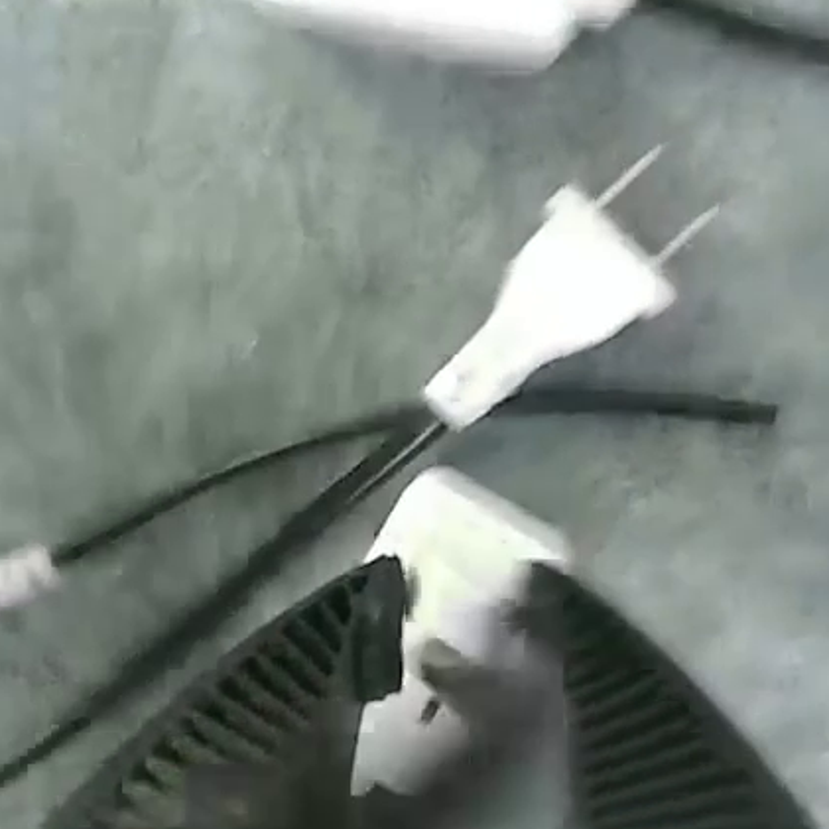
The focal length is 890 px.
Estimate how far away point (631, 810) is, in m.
0.086
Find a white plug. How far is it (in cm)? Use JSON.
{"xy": [579, 282], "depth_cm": 13.3}
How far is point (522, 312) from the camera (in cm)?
13.5
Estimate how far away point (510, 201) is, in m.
0.143
